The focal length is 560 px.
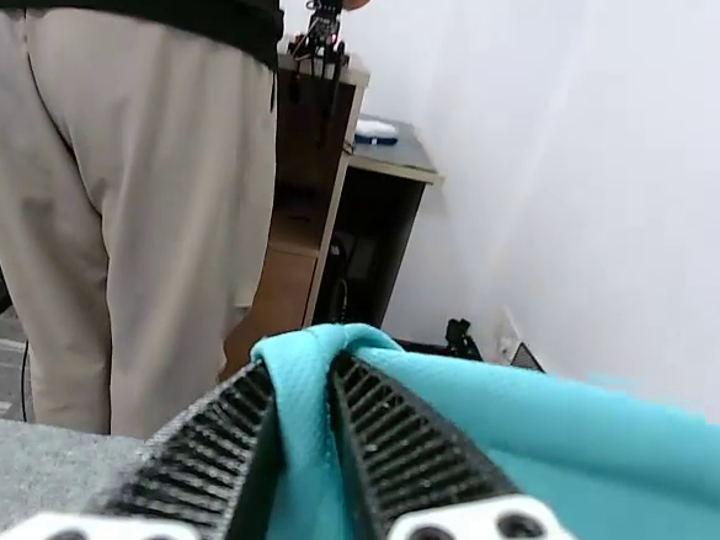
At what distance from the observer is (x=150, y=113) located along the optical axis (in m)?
0.493

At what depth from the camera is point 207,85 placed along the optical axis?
0.509 meters

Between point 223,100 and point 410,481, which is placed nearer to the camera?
point 410,481

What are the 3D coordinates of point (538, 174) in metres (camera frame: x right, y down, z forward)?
(0.346, -0.187, 1.104)

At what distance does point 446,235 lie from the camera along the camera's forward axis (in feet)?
4.150

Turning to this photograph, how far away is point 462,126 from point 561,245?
32.4 cm

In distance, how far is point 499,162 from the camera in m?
1.152

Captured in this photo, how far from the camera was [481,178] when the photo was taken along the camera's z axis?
3.872 ft

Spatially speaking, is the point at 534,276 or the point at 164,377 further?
the point at 534,276

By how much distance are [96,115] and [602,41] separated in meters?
0.809

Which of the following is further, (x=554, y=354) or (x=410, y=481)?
(x=554, y=354)

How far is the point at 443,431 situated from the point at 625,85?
36.62 inches

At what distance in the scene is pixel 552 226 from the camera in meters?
1.055

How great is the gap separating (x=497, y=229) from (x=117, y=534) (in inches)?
46.85

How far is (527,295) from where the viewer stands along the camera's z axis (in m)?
1.131

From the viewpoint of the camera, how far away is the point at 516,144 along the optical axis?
3.679 ft

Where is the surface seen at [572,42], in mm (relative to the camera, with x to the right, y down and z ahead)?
(381, -408, 1017)
